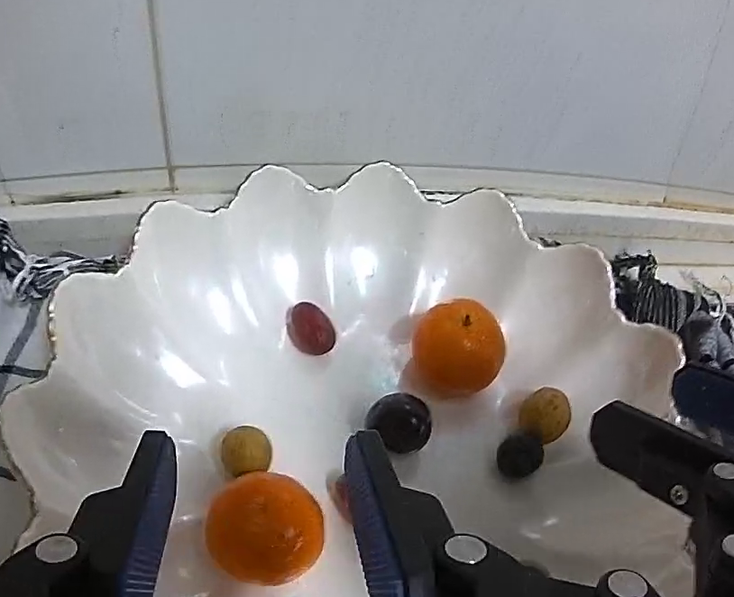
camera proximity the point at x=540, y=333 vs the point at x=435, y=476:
point at x=435, y=476
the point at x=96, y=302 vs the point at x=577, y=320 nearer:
point at x=96, y=302
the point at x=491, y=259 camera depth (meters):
0.297
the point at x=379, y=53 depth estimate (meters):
0.266
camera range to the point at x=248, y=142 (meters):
0.291
